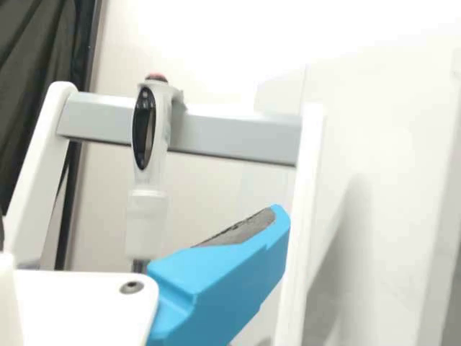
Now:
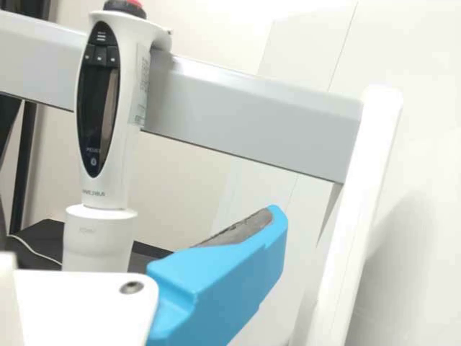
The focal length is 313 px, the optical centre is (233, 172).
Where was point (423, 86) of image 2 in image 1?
[351, 107]
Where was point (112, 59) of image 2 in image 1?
[151, 105]
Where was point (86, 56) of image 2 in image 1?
[137, 105]
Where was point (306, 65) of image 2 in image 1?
[282, 110]
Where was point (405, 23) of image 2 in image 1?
[336, 71]
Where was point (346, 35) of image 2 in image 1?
[304, 85]
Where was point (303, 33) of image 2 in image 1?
[278, 89]
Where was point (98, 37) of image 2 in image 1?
[143, 95]
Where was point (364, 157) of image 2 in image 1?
[307, 148]
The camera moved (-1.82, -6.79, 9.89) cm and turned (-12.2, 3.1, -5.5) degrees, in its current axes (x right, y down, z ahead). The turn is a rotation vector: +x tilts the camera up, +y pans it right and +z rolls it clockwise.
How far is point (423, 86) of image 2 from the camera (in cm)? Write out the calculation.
In image 1: (351, 107)
Lens distortion: small
Corrected for the turn = (351, 107) rotated by (12.2, -3.1, 5.5) degrees = (348, 47)
Parallax in x = 348 - 423 = -75 px
Pixels from centre = 348 - 233 = 115 px
Depth = (focal length · move right - pixels from centre · move ahead) / parallax = (313 · (-1.82) - 115 · 9.89) / (-75) = (-569.66 - 1137.35) / (-75) = -1707.01 / (-75) = 22.8 cm
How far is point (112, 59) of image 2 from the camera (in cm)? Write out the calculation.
In image 1: (151, 105)
Lens distortion: small
Corrected for the turn = (151, 105) rotated by (12.2, -3.1, 5.5) degrees = (136, 20)
Parallax in y = 20 - 59 = -39 px
Pixels from centre = 20 - 172 = -152 px
Depth = (focal length · move down - pixels from centre · move ahead) / parallax = (313 · (-6.79) - (-152) · 9.89) / (-39) = (-2125.27 - (-1503.28)) / (-39) = -621.99 / (-39) = 15.9 cm
